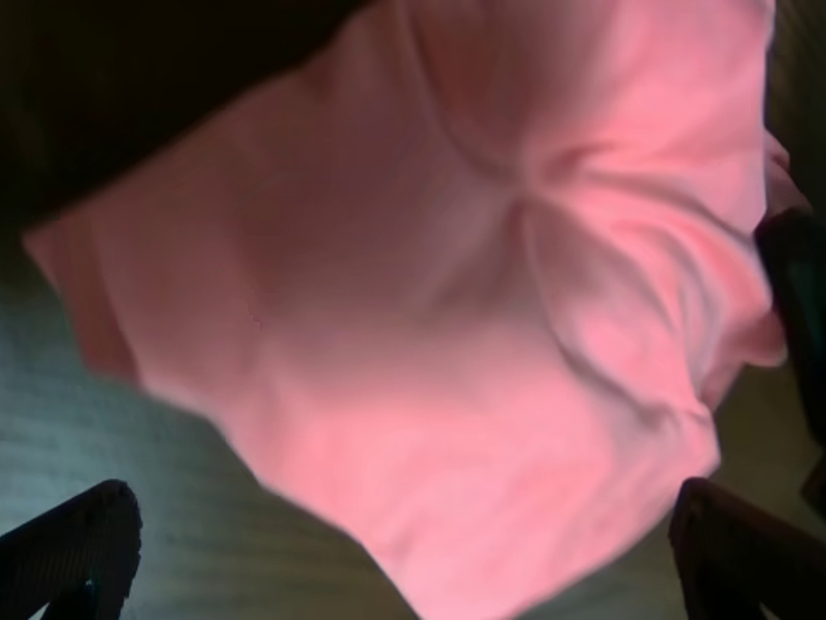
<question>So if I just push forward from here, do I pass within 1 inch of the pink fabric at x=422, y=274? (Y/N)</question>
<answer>Y.</answer>
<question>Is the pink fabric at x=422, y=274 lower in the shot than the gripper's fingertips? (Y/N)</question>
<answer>N.</answer>
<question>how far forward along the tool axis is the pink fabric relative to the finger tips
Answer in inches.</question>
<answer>3 inches.</answer>
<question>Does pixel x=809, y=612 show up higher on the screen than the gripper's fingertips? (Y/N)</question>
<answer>N.</answer>
